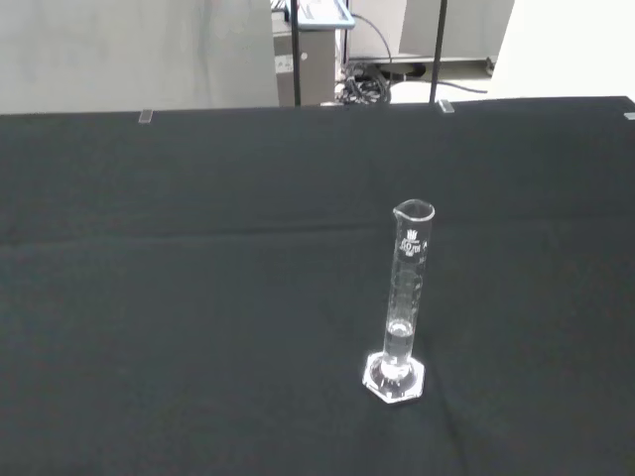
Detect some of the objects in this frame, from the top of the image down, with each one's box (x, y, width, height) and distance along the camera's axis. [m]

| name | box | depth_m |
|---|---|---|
| gray metal box | [272, 12, 63, 94] | 2.212 |
| black cable bundle | [339, 64, 52, 40] | 2.528 |
| clear glass graduated cylinder | [381, 200, 54, 180] | 0.453 |

